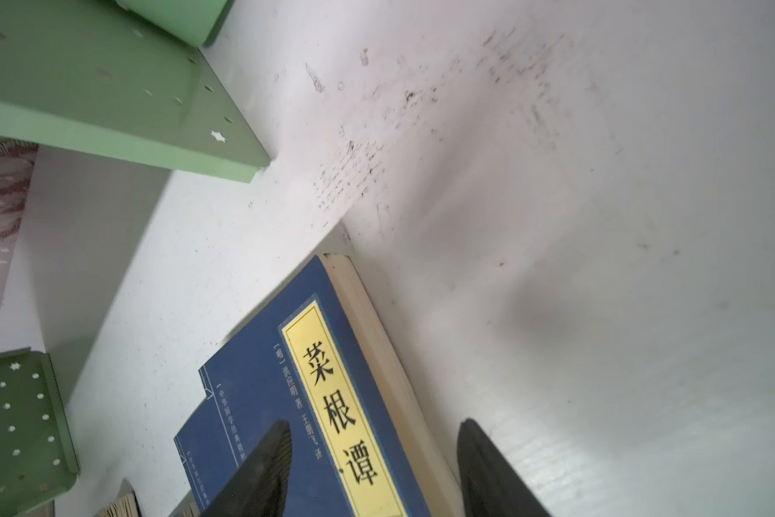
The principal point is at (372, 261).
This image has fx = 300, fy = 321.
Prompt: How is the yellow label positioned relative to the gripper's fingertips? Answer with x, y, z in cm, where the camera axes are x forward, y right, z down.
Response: (3.9, -0.7, 3.0)

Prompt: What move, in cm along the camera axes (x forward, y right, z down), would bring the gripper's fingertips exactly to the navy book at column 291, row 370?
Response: (6.1, -4.2, 0.2)

